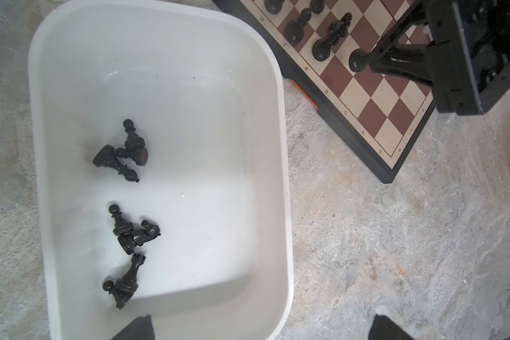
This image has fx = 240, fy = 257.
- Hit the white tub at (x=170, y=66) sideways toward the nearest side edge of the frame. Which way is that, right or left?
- left
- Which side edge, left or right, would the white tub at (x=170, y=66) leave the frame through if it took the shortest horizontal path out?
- left
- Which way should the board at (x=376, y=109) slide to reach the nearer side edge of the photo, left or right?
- right
